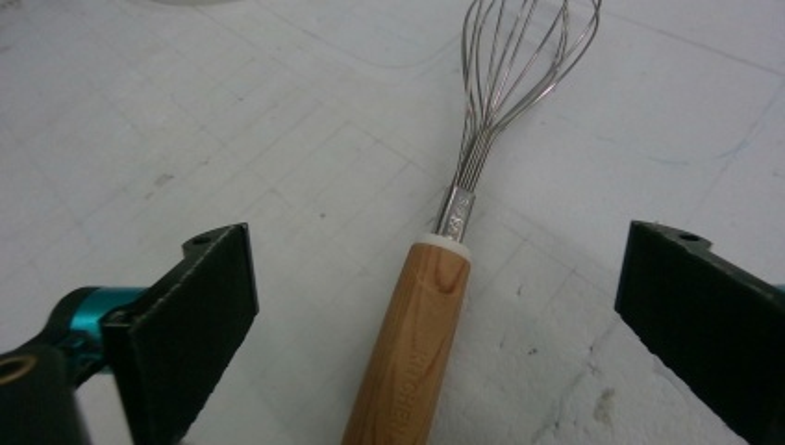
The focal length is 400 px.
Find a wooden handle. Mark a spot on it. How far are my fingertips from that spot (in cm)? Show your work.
Where the fingertips would meet: at (423, 245), depth ≈ 11.2 cm
Wooden handle: at (393, 410), depth ≈ 10.9 cm
Ahead = object depth - fingertip depth = 10.9 - 11.2 = -0.3 cm
Right of the fingertips ≈ -0.8 cm
Down from the fingertips ≈ 4.5 cm
Straight-line distance = √(ahead² + right² + down²) = √((-0.3)² + (-0.8)² + 4.5²) = 4.6 cm
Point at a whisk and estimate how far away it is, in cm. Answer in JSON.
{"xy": [526, 38], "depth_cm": 20.0}
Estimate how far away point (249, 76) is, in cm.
21.6
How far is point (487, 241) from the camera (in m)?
0.151
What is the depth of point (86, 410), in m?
0.138
